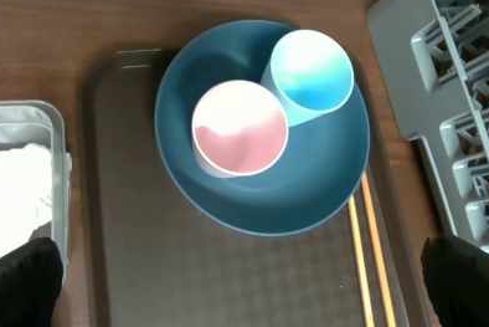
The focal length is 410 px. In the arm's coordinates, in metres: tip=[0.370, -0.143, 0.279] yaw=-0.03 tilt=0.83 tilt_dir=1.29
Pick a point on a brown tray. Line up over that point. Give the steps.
Brown tray: at (192, 280)
Where the gripper would land: (156, 255)
Offset right in the picture ≈ 0.033 m
Offset up in the picture ≈ -0.020 m
Picture right, in the arm's axes = (cos(yaw), sin(yaw)) = (cos(-0.03), sin(-0.03)) = (1.000, -0.030)
Picture up, in the arm's axes = (-sin(yaw), cos(yaw)) = (0.030, 1.000)
Move = offset right × picture right + offset up × picture up = 0.033 × (1.000, -0.030) + (-0.020) × (0.030, 1.000) = (0.032, -0.021) m
Target = tip + move = (0.370, -0.143) + (0.032, -0.021) = (0.402, -0.164) m
Length of the move = √(0.032² + (-0.021)²) = 0.038 m
Lined up to begin with (within 0.02 m)? 0.038 ≥ 0.02, so no
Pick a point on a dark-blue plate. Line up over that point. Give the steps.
Dark-blue plate: at (278, 202)
Where the gripper would land: (156, 255)
Offset right in the picture ≈ 0.110 m
Offset up in the picture ≈ 0.050 m
Picture right, in the arm's axes = (cos(yaw), sin(yaw)) = (cos(-0.03), sin(-0.03)) = (1.000, -0.030)
Picture up, in the arm's axes = (-sin(yaw), cos(yaw)) = (0.030, 1.000)
Move = offset right × picture right + offset up × picture up = 0.110 × (1.000, -0.030) + 0.050 × (0.030, 1.000) = (0.112, 0.047) m
Target = tip + move = (0.370, -0.143) + (0.112, 0.047) = (0.482, -0.096) m
Length of the move = √(0.112² + 0.047²) = 0.121 m
Lined up to begin with (within 0.02 m)? 0.121 ≥ 0.02, so no
